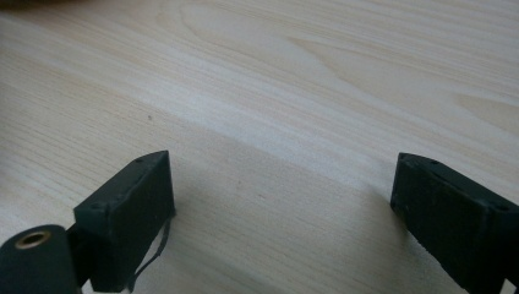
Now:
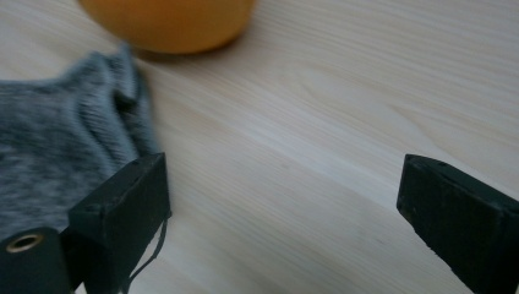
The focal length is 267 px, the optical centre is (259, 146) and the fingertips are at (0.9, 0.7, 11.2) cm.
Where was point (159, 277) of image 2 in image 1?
out of view
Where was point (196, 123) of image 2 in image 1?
[41, 77]
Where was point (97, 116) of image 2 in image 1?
out of view
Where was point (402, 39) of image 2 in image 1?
out of view
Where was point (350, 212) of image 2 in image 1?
[226, 164]
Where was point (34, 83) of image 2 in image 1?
out of view
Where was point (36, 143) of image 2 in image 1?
out of view
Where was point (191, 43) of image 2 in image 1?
out of view
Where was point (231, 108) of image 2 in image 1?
[91, 56]
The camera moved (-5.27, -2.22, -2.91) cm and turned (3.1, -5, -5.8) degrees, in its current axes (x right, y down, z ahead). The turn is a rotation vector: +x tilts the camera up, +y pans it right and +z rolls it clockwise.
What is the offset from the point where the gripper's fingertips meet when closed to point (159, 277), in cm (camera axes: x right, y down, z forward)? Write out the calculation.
Same point in image 1: out of view, so can't triangulate
Depth: about 12.4 cm
Right of the camera = (x - centre x) * depth / focal length = (159 - 259) * 12.4 / 267 = -4.6 cm
Down from the camera = (y - centre y) * depth / focal length = (277 - 146) * 12.4 / 267 = 6.1 cm
From the fingertips = (right, down, depth) - fingertips = (-4.6, 6.1, 12.4) - (0.9, 0.7, 11.2) = (-5.5, 5.4, 1.2) cm
Would the fingertips close on that exact spot? no
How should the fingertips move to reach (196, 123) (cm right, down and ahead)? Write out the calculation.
Same point in image 1: (41, 77)
Lens distortion: small
With the camera's turn undone = (41, 77) rotated by (-3.1, 5, 5.8) degrees = (86, 77)
Parallax in x = 86 - 196 = -110 px
Pixels from centre = 86 - 259 = -173 px
Depth = (focal length * move right - pixels from centre * move ahead) / parallax = (267 * (-5.27) - (-173) * (-2.91)) / (-110) = (-1407.09 - 503.43) / (-110) = -1910.52 / (-110) = 17.4 cm
Right of the camera = (x - centre x) * depth / focal length = (196 - 259) * 17.4 / 267 = -4.1 cm
Down from the camera = (y - centre y) * depth / focal length = (123 - 146) * 17.4 / 267 = -1.5 cm
From the fingertips = (right, down, depth) - fingertips = (-4.1, -1.5, 17.4) - (0.9, 0.7, 11.2) = (-5.0, -2.2, 6.2) cm
Would the fingertips close on that exact spot? no
